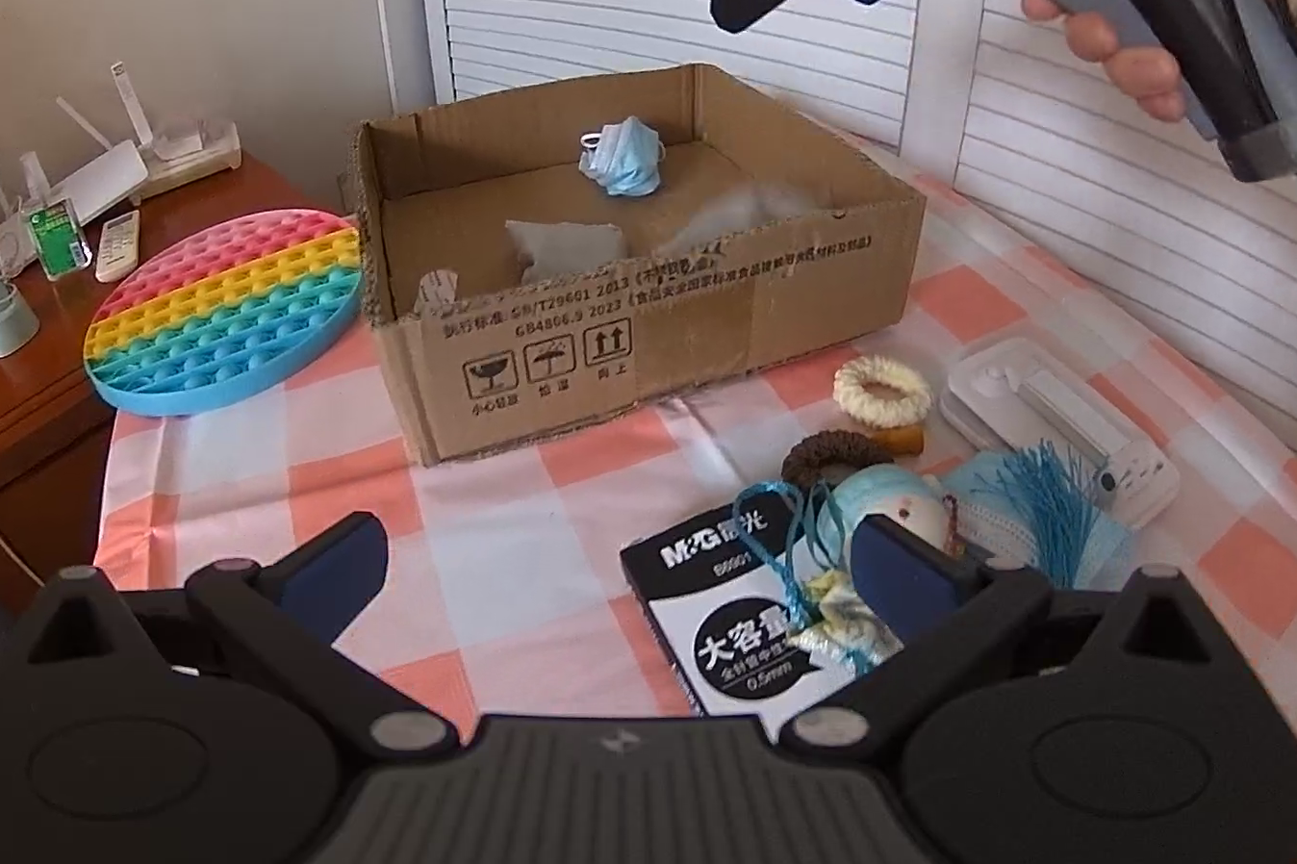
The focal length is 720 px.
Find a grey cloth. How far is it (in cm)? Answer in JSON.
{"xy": [561, 248], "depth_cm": 36.0}
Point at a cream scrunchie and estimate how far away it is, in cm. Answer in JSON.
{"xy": [883, 388], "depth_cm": 32.7}
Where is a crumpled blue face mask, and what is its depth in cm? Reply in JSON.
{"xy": [625, 157], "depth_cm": 42.4}
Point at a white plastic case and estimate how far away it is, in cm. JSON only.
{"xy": [1061, 421], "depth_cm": 27.0}
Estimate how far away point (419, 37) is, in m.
0.974
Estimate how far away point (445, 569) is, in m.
0.260
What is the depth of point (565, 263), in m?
0.350
